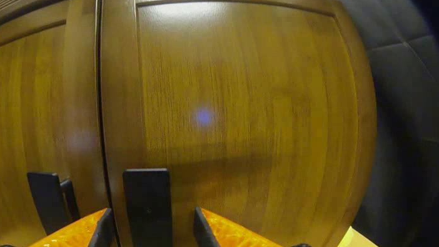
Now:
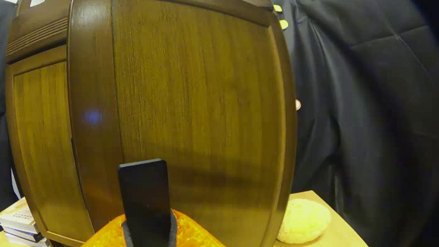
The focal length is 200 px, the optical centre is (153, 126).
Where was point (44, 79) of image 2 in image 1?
out of view
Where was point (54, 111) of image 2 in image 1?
[3, 120]
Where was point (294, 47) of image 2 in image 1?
hidden
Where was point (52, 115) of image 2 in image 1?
[0, 127]
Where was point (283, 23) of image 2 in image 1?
hidden
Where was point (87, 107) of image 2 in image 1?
moved
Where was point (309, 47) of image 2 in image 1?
hidden
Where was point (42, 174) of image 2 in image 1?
out of view
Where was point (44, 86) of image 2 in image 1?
out of view
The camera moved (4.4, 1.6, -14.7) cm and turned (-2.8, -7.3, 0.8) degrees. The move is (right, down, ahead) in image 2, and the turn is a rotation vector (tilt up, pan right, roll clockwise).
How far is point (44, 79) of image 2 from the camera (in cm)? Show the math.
Same point in image 1: out of view, so can't triangulate
Estimated depth ~ 33.6 cm
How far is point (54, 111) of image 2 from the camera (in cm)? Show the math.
Same point in image 1: (3, 120)
Lens distortion: too large to triangulate
Estimated depth ~ 33.9 cm
